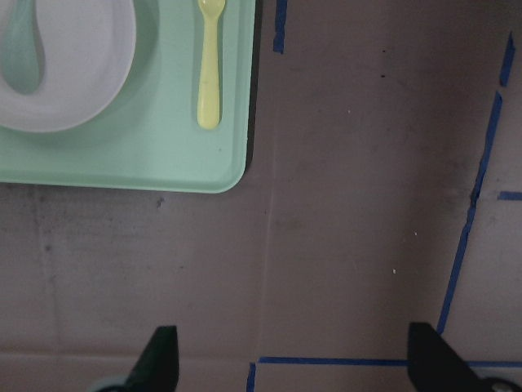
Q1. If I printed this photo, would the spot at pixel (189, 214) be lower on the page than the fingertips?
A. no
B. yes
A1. A

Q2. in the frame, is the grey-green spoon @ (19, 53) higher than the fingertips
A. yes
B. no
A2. A

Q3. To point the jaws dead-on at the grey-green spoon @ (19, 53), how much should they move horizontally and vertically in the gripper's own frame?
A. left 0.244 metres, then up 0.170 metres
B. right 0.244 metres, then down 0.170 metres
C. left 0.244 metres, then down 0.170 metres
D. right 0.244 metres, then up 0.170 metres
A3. A

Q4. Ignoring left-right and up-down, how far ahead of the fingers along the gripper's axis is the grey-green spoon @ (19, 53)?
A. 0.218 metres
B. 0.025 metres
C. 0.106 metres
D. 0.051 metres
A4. A

